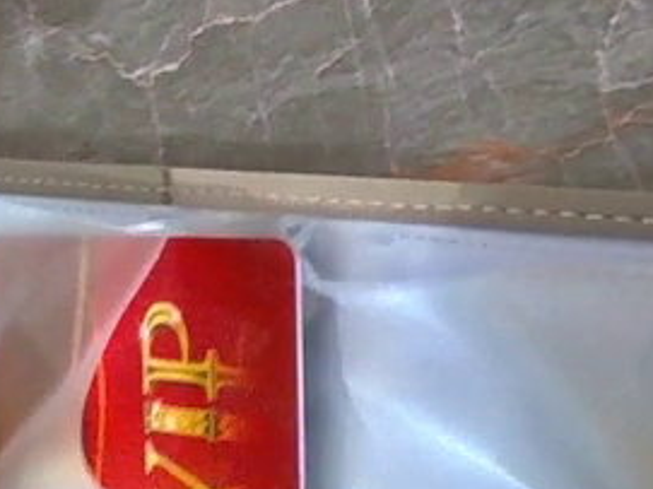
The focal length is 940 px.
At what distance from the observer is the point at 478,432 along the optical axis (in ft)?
0.347

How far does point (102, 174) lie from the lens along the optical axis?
0.149 meters

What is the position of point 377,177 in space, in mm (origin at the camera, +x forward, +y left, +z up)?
(121, -7, 9)

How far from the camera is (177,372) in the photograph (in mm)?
123

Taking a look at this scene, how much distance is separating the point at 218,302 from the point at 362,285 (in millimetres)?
18

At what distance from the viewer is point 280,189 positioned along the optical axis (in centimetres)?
13.0

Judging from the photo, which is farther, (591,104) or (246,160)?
(246,160)

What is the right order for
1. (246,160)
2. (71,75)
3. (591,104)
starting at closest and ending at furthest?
1. (591,104)
2. (246,160)
3. (71,75)

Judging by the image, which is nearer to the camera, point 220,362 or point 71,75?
point 220,362

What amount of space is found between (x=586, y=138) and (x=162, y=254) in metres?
0.056

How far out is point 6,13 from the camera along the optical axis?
0.164m

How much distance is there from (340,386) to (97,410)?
3.8 centimetres

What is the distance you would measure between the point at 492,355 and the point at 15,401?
0.250ft

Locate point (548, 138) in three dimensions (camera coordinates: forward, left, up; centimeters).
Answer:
(10.7, -2.6, 1.2)

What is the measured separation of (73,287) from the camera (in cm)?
14.1

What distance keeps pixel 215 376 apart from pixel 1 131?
0.226ft

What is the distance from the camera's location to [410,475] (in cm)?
10.9

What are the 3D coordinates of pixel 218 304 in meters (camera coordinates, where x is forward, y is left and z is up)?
(0.119, 0.013, -0.007)

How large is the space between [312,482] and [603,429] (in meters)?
0.036

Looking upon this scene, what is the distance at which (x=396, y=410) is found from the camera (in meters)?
0.111

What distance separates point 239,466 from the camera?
4.61 inches

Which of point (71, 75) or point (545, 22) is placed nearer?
point (545, 22)

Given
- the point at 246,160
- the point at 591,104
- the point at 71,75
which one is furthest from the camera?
the point at 71,75
